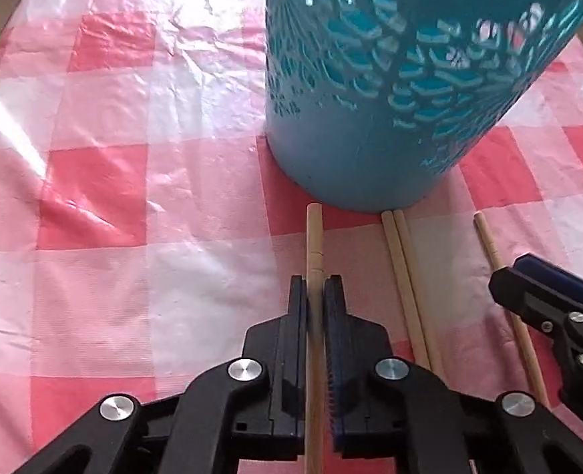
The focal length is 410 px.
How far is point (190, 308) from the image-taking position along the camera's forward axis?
0.543ft

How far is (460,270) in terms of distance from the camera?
189 millimetres

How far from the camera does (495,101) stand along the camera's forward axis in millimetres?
116

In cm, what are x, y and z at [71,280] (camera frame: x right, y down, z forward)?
(-9.6, 2.1, 16.0)

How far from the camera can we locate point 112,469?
5.2 centimetres

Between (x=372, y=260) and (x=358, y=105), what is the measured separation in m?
0.081

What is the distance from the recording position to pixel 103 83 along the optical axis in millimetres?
206

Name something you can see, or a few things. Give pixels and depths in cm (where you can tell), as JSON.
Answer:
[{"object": "tall teal cut-out basket", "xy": [417, 44], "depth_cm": 9.5}, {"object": "wooden chopstick", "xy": [312, 237]}]

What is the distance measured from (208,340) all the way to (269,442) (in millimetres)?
97

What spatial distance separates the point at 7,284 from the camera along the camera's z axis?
153 millimetres

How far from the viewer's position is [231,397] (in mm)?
71

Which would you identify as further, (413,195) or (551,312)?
(413,195)

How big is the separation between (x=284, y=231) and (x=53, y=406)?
5.07 inches

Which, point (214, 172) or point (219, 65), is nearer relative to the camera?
point (214, 172)

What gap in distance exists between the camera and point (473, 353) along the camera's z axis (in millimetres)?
171

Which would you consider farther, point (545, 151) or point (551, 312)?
point (545, 151)

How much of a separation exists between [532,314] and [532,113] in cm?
16.6

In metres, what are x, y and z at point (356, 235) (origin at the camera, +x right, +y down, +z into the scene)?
(0.030, -0.001, 0.190)
